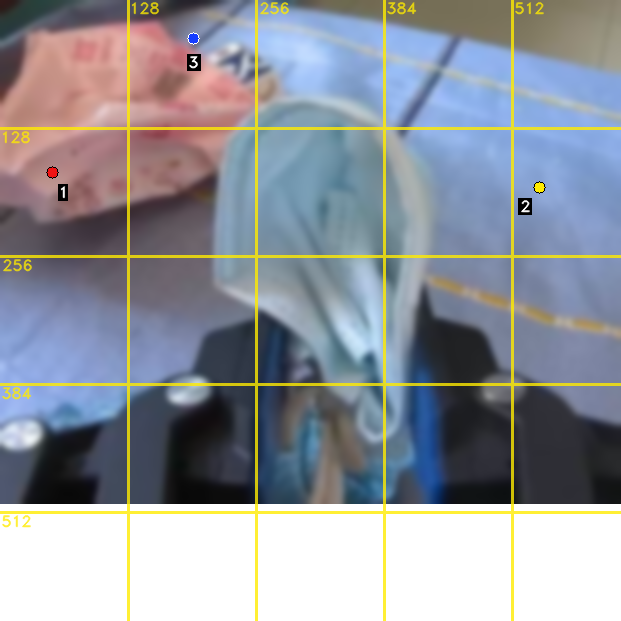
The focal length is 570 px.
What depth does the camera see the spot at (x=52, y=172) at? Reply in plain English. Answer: It's roughly 216 millimeters from the lens.
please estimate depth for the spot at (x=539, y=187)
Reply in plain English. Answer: Somewhere near 270 millimeters.
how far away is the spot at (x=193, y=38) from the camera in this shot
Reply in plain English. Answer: Maybe 380 millimeters.
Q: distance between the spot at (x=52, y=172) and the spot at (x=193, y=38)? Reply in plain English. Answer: Around 205 millimeters, point to point.
